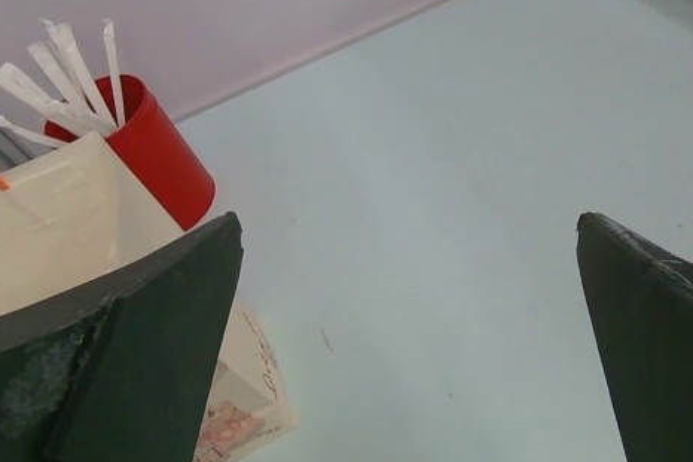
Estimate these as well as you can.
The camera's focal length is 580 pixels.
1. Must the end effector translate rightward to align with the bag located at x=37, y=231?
No.
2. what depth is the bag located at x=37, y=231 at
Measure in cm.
37.1 centimetres.
